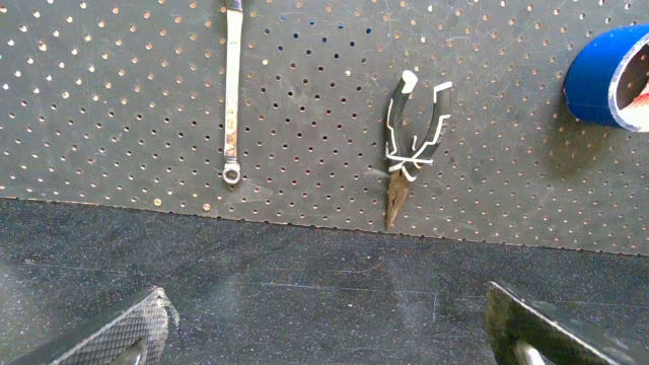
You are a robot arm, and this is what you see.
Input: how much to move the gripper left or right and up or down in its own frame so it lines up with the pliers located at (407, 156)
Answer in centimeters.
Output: It's 7.6 cm right and 5.1 cm down.
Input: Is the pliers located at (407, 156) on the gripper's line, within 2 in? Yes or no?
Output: No.
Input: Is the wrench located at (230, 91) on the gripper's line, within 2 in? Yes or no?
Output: No.
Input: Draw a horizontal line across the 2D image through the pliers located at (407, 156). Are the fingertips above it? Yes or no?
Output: No.
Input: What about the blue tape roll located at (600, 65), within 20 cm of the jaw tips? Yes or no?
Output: No.
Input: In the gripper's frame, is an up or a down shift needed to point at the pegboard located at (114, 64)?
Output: It's up.
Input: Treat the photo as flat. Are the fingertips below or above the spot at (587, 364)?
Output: The fingertips appear above the spot at (587, 364) in the photo.
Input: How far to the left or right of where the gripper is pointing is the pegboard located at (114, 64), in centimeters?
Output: Looks like 20.3 cm left.
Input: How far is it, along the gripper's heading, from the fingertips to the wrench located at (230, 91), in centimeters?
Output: About 24.3 cm, forward only.
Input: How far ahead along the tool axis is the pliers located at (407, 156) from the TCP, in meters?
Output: About 0.247 m, forward only.
